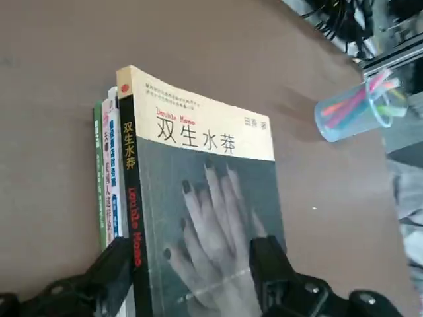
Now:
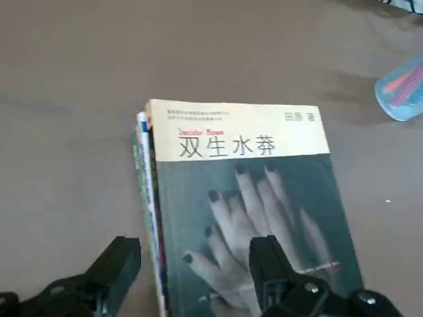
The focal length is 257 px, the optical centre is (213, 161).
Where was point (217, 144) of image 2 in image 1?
[189, 134]
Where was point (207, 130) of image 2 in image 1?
[181, 117]
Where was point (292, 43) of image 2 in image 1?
[256, 52]
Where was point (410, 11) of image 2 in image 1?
[344, 52]
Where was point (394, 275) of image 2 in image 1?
[311, 270]
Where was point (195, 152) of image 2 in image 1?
[170, 137]
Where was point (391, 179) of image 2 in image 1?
[318, 189]
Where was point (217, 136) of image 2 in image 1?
[189, 125]
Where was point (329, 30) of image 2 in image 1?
[286, 50]
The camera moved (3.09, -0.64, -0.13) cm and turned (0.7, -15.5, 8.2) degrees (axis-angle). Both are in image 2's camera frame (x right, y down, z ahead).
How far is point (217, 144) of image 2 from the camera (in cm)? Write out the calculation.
In image 1: (189, 134)
Lens distortion: small
Without the rotation = (189, 134) rotated by (-0.7, 15.5, -8.2) degrees = (255, 136)
Parallax in x = 255 − 217 = 38 px
Pixels from centre = 255 − 213 = 42 px
Depth = (focal length × move right − pixels from centre × move ahead) ÷ parallax = (257 × 3.09 − 42 × (-0.13)) ÷ 38 = (794.13 − (-5.46)) ÷ 38 = 799.59 ÷ 38 = 21.0 cm
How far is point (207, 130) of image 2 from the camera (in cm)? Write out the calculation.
In image 1: (181, 117)
Lens distortion: small
Without the rotation = (181, 117) rotated by (-0.7, 15.5, -8.2) degrees = (245, 120)
Parallax in x = 245 − 207 = 38 px
Pixels from centre = 245 − 213 = 32 px
Depth = (focal length × move right − pixels from centre × move ahead) ÷ parallax = (257 × 3.09 − 32 × (-0.13)) ÷ 38 = (794.13 − (-4.16)) ÷ 38 = 798.29 ÷ 38 = 21.0 cm
